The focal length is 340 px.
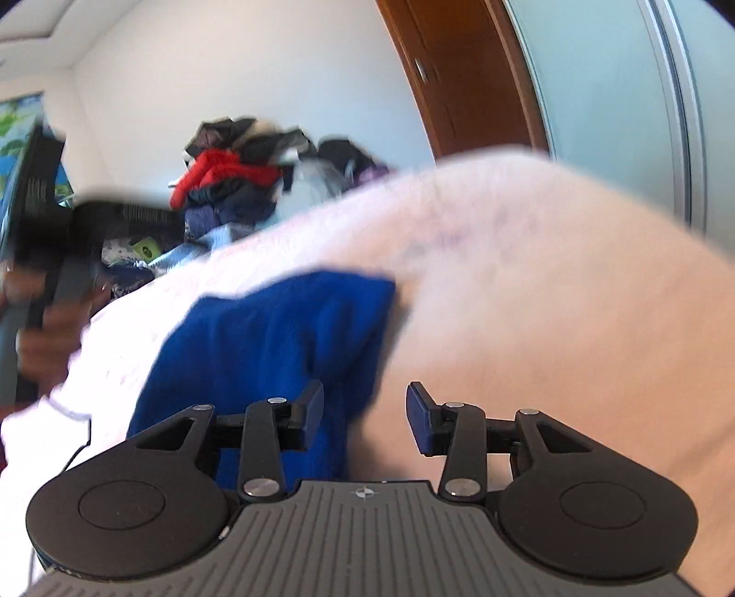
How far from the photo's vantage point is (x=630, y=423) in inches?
5.33

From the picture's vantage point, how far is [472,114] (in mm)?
2040

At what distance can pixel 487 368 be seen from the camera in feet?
0.71

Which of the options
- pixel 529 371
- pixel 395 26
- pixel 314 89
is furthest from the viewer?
pixel 314 89

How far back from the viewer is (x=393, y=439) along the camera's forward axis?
19.8 cm

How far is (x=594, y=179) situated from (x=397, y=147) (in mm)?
2093

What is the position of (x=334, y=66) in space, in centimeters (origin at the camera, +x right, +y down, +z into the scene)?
(-19.8, -170.1, 198.8)

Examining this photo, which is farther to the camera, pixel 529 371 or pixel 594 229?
pixel 594 229

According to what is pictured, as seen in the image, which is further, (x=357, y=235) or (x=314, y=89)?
(x=314, y=89)

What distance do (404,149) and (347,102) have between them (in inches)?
20.95

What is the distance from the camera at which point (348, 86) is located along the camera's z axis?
2055 mm

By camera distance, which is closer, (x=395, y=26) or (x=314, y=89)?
(x=395, y=26)

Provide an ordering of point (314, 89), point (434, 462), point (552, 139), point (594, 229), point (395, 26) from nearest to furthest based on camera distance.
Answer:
point (434, 462) < point (594, 229) < point (552, 139) < point (395, 26) < point (314, 89)

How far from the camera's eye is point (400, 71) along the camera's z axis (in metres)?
1.98

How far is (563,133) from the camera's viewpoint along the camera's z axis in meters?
1.02

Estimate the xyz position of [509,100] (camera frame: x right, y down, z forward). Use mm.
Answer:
(1038, -1466, 1951)

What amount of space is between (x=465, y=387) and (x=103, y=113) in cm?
367.6

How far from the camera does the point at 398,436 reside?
0.20m

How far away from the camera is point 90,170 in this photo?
2.14m

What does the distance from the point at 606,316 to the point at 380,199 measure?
1.822ft

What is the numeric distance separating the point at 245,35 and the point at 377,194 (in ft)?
7.57

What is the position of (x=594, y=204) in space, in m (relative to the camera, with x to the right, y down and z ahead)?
(0.284, -0.126, 0.338)

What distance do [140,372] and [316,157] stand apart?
6.328ft
